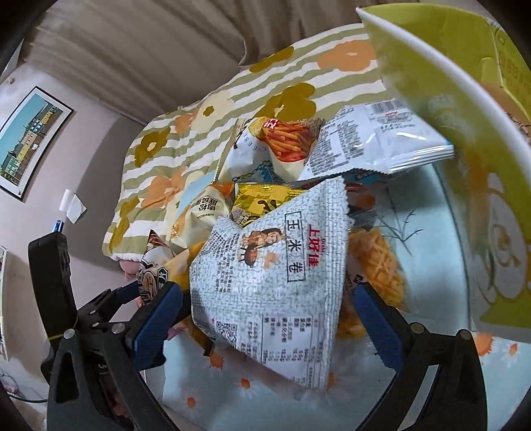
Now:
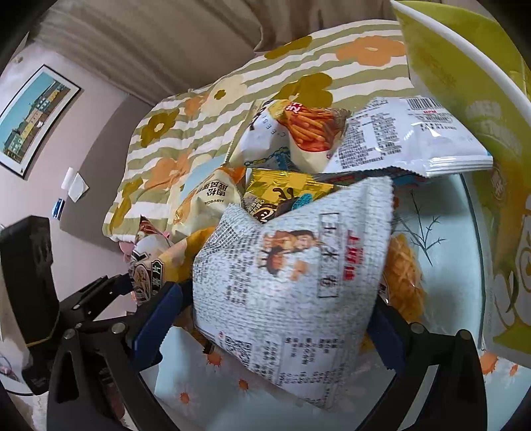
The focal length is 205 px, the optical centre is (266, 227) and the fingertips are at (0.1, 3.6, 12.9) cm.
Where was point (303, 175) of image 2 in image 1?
[284, 187]
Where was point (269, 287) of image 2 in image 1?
[247, 276]
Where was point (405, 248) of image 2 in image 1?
[380, 240]
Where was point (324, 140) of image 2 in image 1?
[300, 150]
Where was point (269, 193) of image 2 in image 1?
[255, 206]
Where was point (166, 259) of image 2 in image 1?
[171, 266]
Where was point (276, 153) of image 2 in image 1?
[260, 167]
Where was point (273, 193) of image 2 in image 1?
[258, 206]
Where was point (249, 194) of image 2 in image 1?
[237, 208]
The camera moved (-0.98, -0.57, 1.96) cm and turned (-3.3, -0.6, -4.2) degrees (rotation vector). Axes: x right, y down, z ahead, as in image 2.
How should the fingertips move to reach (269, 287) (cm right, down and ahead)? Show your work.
Same point in image 1: (247, 276)
Lens distortion: small
Corrected for the turn = (247, 276) rotated by (3.3, 0.6, 4.2) degrees = (246, 262)
Disparity in y = 262 − 287 = -25 px
Pixels from centre = 262 − 227 = 35 px
Depth = (focal length × move down − pixels from centre × move ahead) / disparity = (205 × (-0.57) − 35 × 1.96) / (-25) = (-116.85 − 68.6) / (-25) = -185.45 / (-25) = 7.4 cm
Right of the camera = (x − centre x) × depth / focal length = (269 − 266) × 7.4 / 205 = 0.1 cm
Down from the camera = (y − centre y) × depth / focal length = (287 − 227) × 7.4 / 205 = 2.2 cm
From the fingertips = (right, down, depth) − fingertips = (0.1, 2.2, 7.4) − (0.1, 3.6, 12.9) = (0.0, -1.4, -5.5) cm
Between the fingers? no
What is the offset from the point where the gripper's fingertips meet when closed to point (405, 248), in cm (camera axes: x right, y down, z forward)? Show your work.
Same point in image 1: (380, 240)
Lens distortion: too large to triangulate
Depth ≈ 11.8 cm
Right of the camera ≈ 9.8 cm
Down from the camera ≈ 1.5 cm
From the fingertips = (right, down, depth) − fingertips = (9.8, 1.5, 11.8) − (0.1, 3.6, 12.9) = (9.7, -2.1, -1.1) cm
Between the fingers? no
